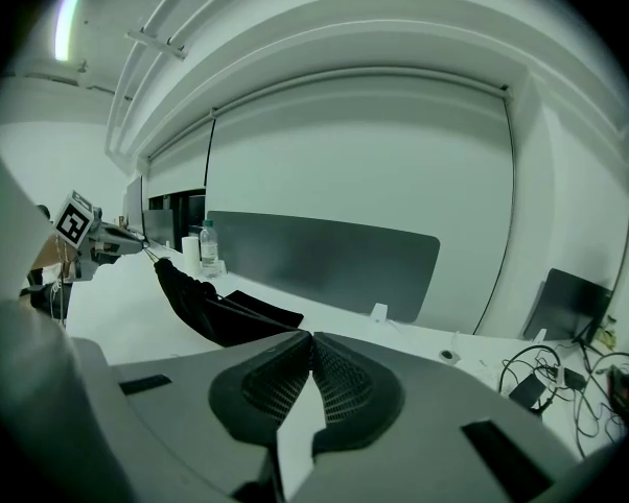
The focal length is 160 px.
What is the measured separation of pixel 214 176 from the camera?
3.033 ft

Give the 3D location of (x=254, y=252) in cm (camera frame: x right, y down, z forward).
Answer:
(-20.3, 0.1, 51.8)

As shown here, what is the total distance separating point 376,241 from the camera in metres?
0.37

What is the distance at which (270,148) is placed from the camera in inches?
28.80

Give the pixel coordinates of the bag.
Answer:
[207,304]

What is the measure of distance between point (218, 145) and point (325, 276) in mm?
1141

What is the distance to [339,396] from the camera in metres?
0.07

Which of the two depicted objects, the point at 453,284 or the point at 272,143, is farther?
the point at 272,143

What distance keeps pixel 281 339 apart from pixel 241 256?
0.52 m

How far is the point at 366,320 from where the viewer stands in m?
0.40

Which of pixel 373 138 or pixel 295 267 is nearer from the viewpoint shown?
pixel 295 267

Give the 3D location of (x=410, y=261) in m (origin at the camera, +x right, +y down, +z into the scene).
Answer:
(0.230, 0.023, 0.348)

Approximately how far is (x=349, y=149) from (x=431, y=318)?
0.81 meters

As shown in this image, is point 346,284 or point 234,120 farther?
point 234,120

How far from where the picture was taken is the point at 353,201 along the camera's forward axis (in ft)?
2.05

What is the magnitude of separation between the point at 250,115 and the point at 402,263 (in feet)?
3.66

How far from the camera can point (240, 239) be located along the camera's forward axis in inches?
20.89

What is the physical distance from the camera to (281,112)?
0.68 metres
